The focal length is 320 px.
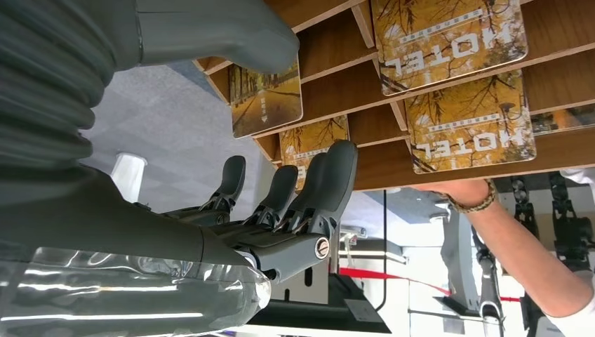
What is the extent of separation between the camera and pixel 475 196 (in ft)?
1.401

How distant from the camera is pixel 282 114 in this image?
16.4 cm

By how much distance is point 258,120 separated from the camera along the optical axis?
0.174 metres

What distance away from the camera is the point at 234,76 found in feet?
0.610

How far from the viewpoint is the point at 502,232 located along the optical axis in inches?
17.53
